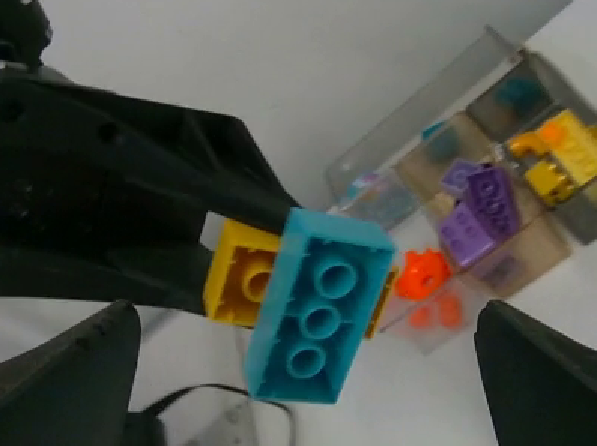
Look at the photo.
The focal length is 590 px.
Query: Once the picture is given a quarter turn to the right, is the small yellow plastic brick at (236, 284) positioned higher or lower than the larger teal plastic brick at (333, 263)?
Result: higher
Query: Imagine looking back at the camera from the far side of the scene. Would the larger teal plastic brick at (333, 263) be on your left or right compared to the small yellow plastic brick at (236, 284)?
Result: left
